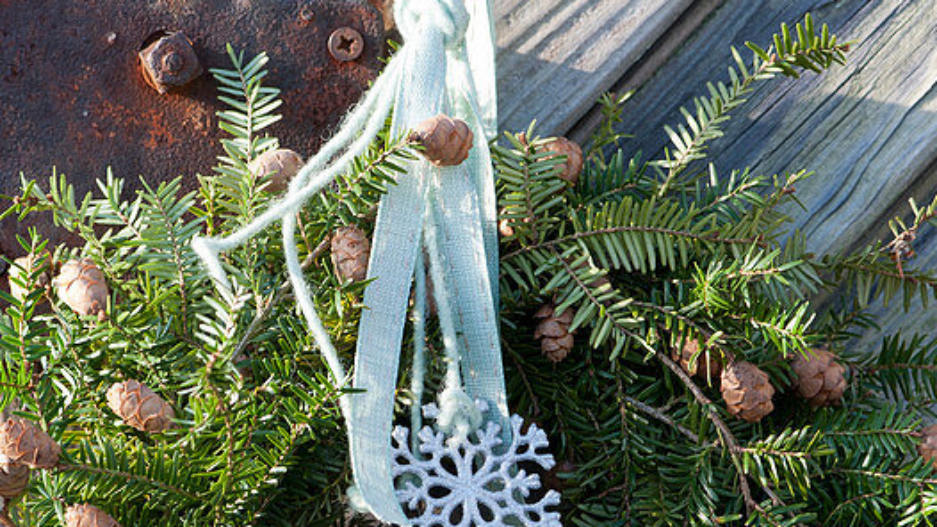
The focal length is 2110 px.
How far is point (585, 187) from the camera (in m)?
0.650
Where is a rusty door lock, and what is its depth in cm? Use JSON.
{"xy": [95, 89], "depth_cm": 66.6}
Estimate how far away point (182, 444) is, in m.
0.590
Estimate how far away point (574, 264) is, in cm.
63.1
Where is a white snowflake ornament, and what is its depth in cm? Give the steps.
Location: (472, 495)
Opposite edges: (394, 479), (558, 513)
Span in the image = sqrt((558 - 394)^2 + (513 - 479)^2) = 167 px
Real span: about 4.8 cm
Distance from the camera = focal length * real span / span in the image = 2110 * 4.8 / 167 = 60.6 cm
